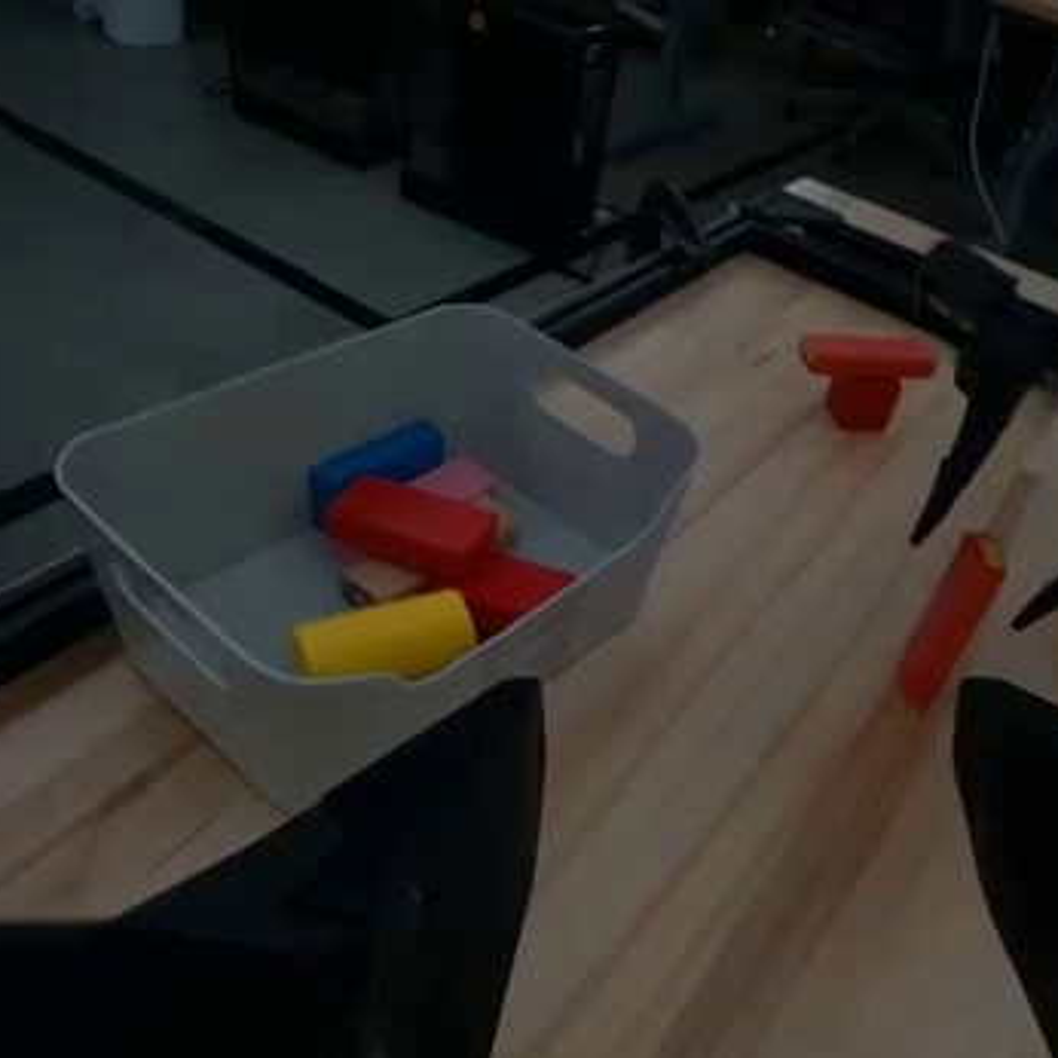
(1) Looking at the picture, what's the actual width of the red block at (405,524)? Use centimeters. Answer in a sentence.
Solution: The span of the red block at (405,524) from edge to edge is 3.2cm.
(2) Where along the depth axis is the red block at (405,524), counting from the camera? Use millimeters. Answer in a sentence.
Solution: From the lens, the red block at (405,524) is about 388mm away.
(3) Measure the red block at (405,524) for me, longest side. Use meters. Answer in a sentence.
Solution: Measured end to end, the red block at (405,524) is approximately 0.065m.
